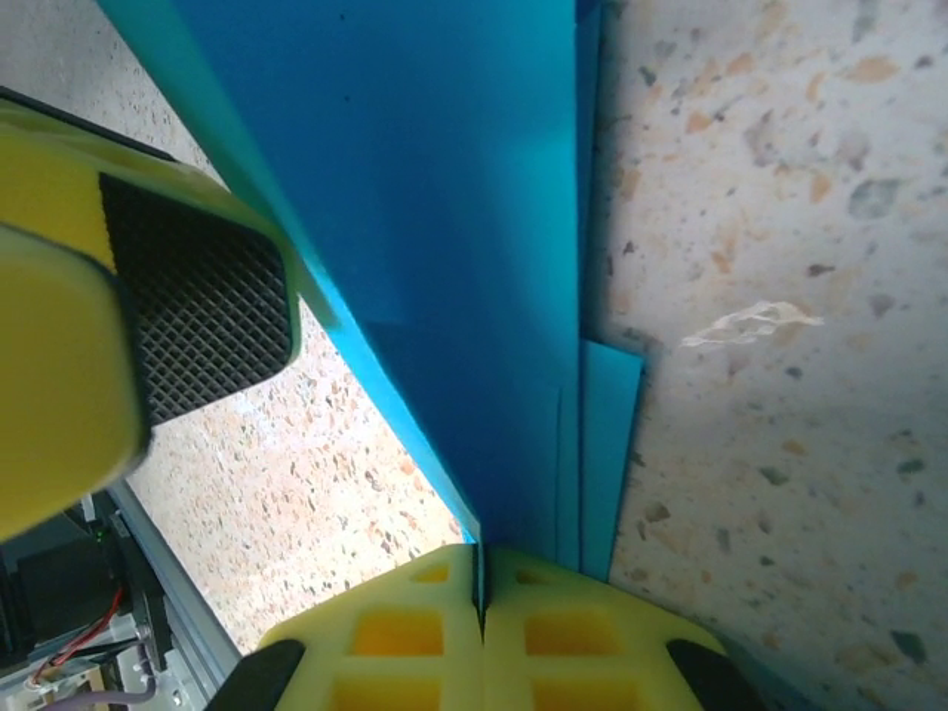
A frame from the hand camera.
Q: The partly teal-blue paper sheet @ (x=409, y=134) closer than 3.6 inches to the fingertips?
A: Yep
